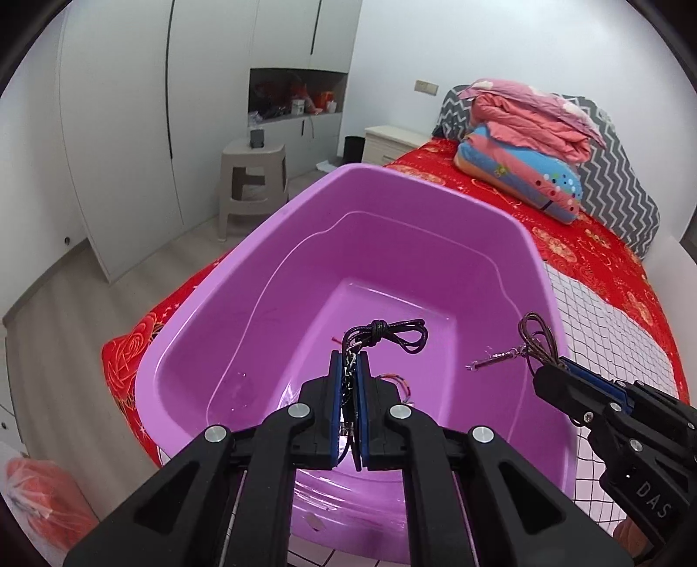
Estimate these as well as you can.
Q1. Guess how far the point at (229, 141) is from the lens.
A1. 1.221 meters.

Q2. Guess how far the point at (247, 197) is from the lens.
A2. 1.302 meters.

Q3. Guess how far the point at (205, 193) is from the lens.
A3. 1.276 meters.

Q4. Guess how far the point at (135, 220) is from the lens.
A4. 0.958 meters.

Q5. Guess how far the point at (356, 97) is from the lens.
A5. 1.815 meters.

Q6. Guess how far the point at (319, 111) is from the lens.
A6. 1.810 meters.

